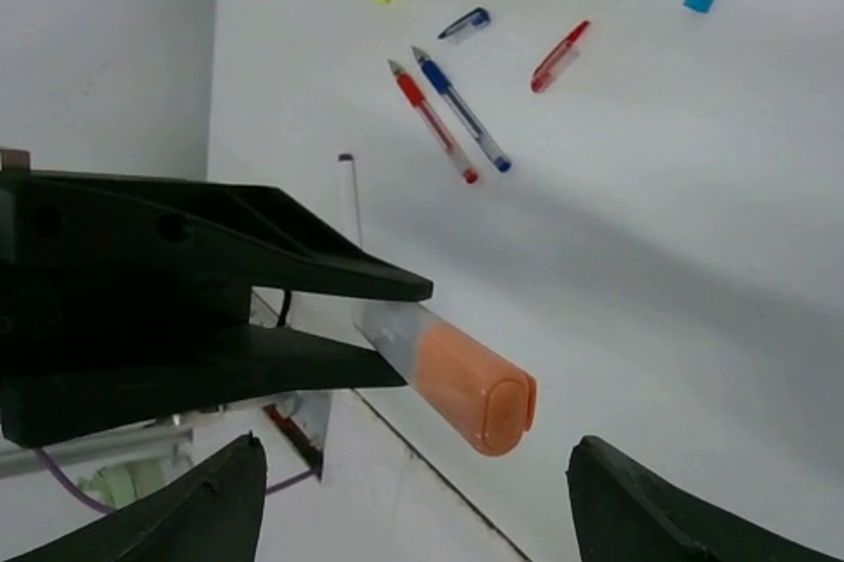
Input: Is the blue pen at (x=435, y=74)'s pixel column index in the image higher than the red pen at (x=564, y=54)'s?
Output: no
Input: Which side of the blue pen at (x=435, y=74), right or left from the camera's view, can a gripper come in from sideways with no risk of bumping the red pen at (x=564, y=54)?
Output: left
